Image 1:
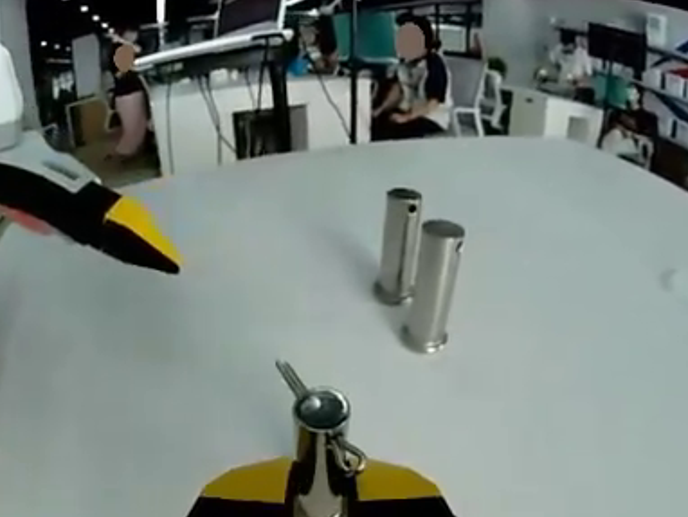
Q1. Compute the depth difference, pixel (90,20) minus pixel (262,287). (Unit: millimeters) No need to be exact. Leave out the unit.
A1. 3148

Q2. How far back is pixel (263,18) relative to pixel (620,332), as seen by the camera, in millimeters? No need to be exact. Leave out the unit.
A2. 347

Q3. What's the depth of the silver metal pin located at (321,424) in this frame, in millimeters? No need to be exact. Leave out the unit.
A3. 81

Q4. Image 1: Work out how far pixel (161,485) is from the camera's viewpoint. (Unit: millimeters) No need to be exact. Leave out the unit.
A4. 115

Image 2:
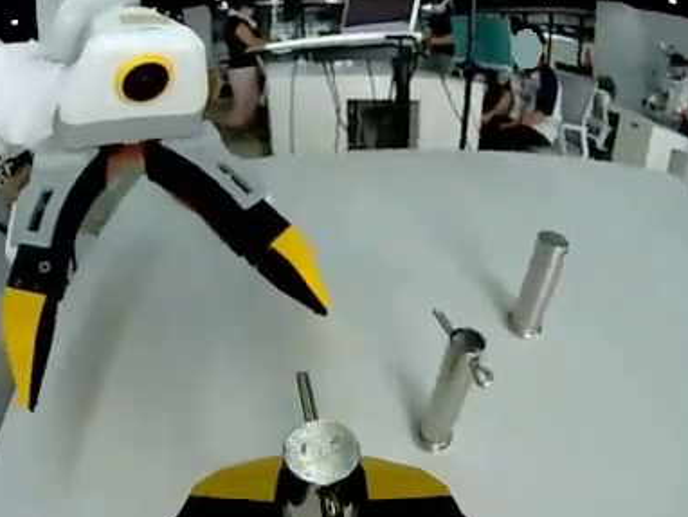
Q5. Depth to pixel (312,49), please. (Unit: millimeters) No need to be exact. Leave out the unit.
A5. 546

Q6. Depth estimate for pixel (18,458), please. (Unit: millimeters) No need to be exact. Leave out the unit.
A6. 120

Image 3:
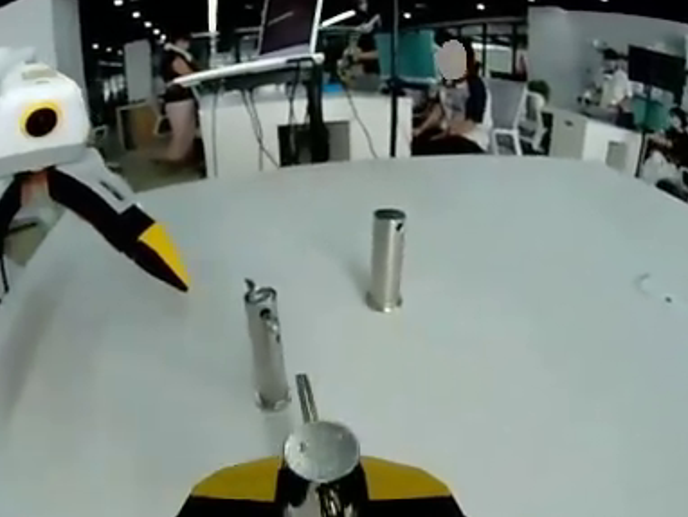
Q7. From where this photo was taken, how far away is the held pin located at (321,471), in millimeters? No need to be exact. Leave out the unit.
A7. 83

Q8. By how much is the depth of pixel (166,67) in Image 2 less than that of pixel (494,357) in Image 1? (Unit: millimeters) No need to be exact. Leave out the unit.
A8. 45

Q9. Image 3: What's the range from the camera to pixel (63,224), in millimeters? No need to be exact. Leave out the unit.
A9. 414

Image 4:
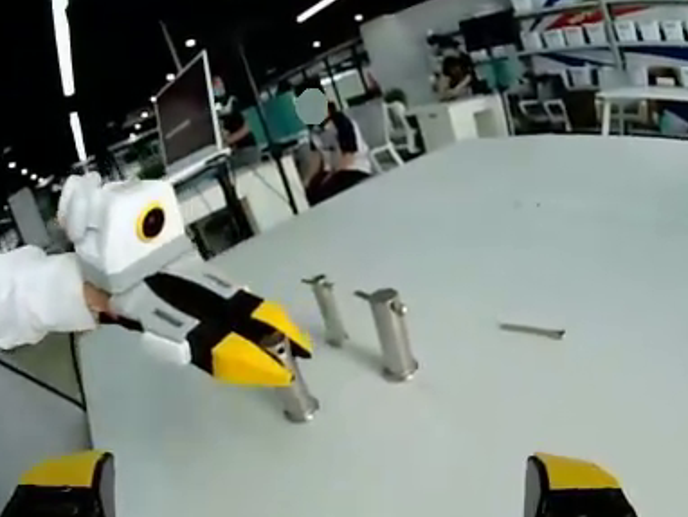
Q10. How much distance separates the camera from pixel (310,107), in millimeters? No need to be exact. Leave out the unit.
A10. 2280

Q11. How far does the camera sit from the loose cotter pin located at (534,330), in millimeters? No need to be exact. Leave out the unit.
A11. 262

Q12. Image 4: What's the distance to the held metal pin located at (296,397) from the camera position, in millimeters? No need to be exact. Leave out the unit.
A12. 237

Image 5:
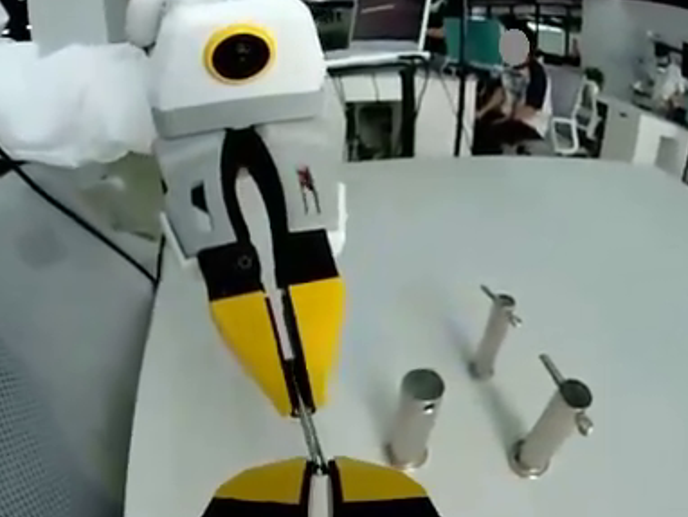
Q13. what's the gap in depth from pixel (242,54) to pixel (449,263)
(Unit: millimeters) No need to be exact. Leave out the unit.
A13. 236

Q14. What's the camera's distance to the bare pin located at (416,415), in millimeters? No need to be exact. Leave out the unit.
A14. 156

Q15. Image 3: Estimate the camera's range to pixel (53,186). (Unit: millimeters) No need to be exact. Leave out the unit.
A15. 209

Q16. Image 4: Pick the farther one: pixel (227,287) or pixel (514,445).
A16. pixel (227,287)

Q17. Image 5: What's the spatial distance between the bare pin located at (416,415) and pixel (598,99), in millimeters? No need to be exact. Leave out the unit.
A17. 3874

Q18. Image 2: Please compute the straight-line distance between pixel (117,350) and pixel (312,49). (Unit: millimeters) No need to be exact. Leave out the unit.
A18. 533

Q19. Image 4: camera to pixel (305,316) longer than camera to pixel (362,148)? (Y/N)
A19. N

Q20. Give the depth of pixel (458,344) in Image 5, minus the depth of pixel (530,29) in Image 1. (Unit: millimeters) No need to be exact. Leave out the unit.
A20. -3808

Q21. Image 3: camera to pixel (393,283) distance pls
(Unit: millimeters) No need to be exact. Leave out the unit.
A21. 243

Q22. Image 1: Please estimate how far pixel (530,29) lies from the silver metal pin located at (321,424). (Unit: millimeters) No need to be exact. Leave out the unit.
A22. 5744

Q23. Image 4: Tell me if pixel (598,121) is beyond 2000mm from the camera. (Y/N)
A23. Y

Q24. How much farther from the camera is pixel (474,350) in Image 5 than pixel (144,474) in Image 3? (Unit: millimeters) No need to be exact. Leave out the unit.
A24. 131

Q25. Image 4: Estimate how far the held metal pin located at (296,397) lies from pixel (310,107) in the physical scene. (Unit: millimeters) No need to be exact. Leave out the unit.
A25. 2304

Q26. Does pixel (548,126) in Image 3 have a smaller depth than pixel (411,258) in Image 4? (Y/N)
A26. N

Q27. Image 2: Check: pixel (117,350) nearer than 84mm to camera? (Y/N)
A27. N

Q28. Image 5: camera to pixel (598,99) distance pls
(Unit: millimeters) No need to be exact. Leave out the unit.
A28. 2764

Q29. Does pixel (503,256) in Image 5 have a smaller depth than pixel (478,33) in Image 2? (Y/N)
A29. Y

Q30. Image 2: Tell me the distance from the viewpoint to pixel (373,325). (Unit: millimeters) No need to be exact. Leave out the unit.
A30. 226

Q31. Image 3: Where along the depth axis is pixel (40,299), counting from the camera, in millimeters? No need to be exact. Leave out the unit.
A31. 253

